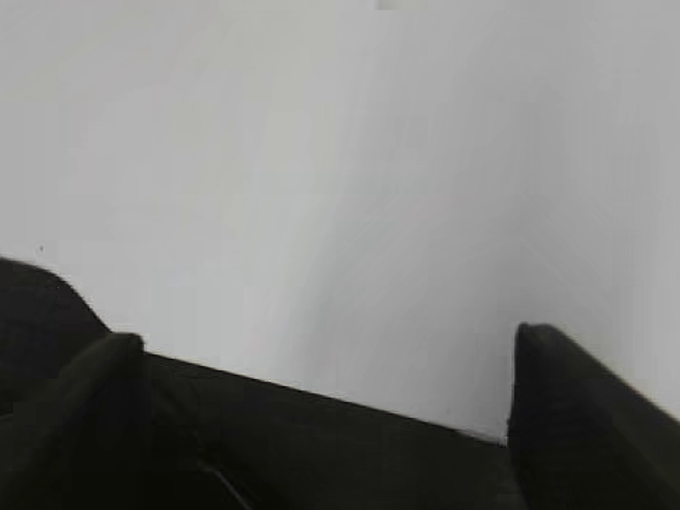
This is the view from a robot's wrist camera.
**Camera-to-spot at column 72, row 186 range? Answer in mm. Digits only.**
332

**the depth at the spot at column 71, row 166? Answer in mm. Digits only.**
334

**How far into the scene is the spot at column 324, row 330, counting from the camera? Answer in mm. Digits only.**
317

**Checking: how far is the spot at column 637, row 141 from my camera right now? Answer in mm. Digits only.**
335

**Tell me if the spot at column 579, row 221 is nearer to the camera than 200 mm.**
nope

